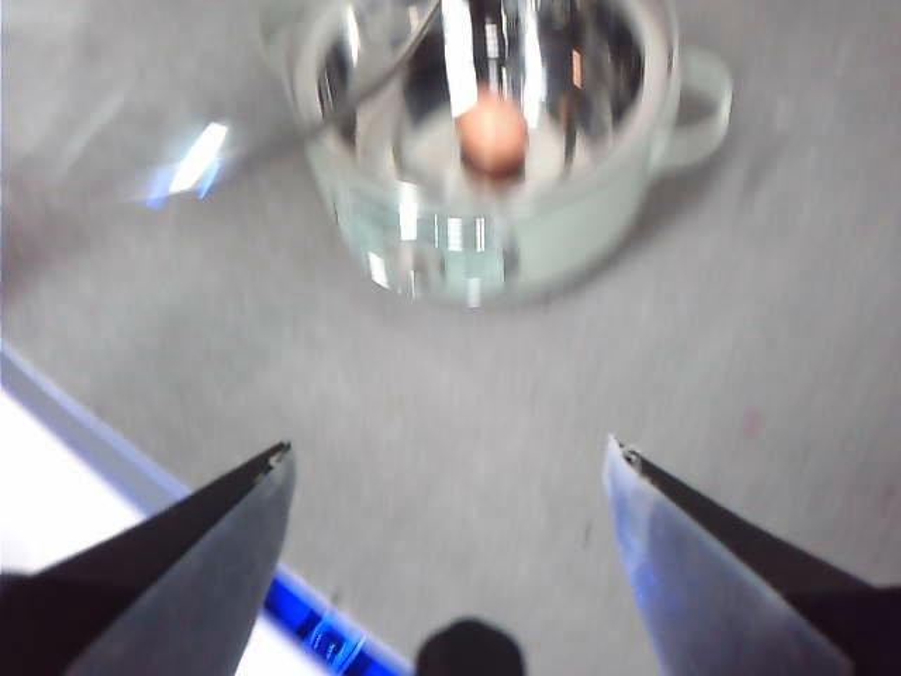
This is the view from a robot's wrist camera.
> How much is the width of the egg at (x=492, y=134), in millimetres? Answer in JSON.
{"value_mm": 52}
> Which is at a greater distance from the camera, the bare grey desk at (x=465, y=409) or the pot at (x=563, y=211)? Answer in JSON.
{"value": "bare grey desk"}
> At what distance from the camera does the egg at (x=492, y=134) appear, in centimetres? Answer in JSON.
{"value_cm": 46.7}
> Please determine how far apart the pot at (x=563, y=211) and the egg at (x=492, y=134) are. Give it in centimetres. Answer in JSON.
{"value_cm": 14.0}
